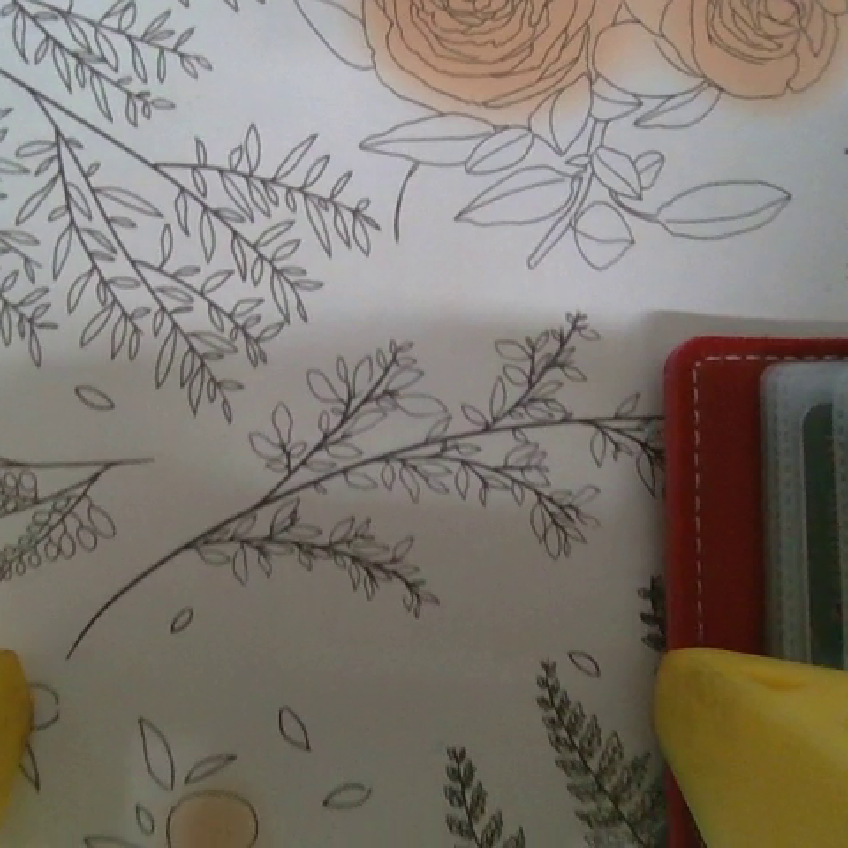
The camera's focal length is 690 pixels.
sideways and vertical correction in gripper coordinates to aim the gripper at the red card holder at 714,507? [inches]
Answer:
The in-plane displacement from the gripper axis to the red card holder at 714,507 amounts to 1.9 in to the right and 0.8 in up.
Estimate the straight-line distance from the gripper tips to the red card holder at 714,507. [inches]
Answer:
Around 2.1 in to the red card holder at 714,507.
